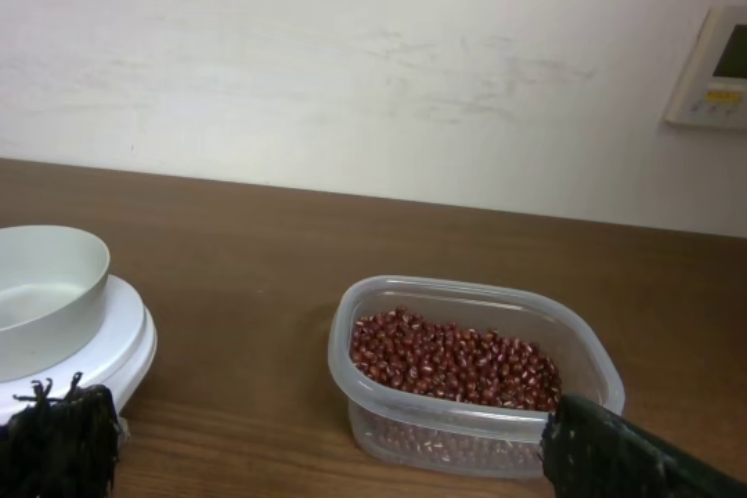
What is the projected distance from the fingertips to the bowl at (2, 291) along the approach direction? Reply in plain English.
197 millimeters in the pointing direction.
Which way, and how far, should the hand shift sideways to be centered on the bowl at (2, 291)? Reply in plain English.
About 236 millimeters to the left, I think.
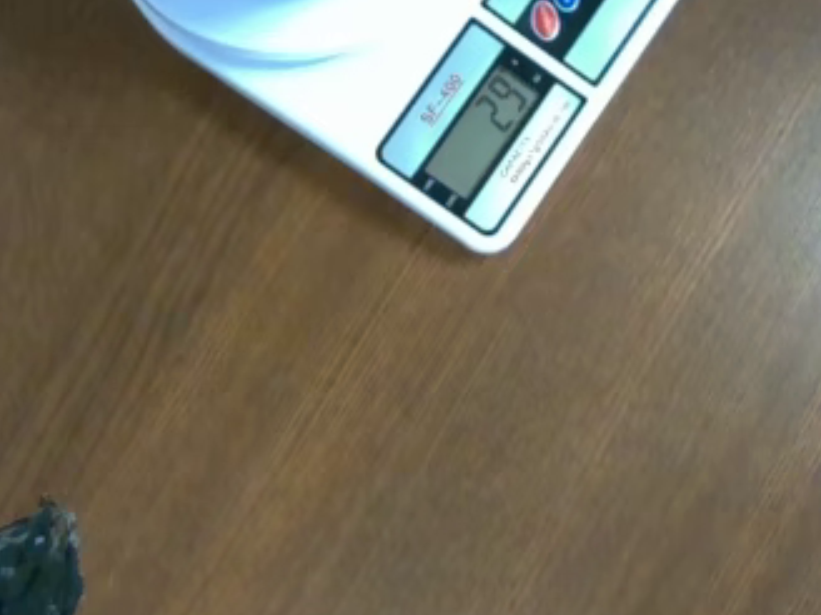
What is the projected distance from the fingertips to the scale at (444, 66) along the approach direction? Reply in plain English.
249 millimeters in the pointing direction.
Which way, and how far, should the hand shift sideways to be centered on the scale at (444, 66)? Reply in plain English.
About 10 millimeters to the left, I think.
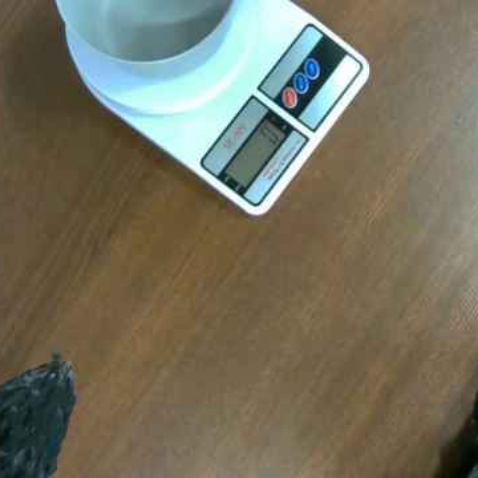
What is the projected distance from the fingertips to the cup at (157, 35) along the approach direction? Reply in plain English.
278 millimeters in the pointing direction.
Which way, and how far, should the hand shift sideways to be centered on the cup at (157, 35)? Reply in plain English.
About 91 millimeters to the left, I think.
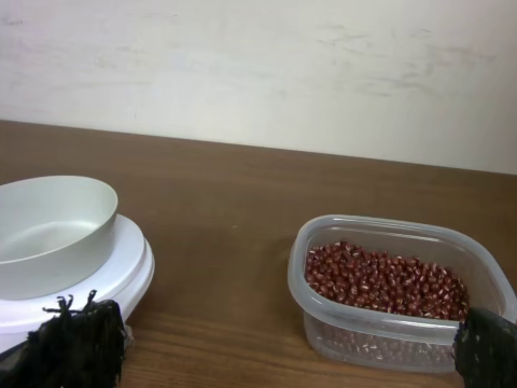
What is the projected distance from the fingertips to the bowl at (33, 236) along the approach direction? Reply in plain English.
191 millimeters in the pointing direction.
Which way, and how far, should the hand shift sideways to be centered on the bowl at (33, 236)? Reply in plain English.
About 234 millimeters to the left, I think.
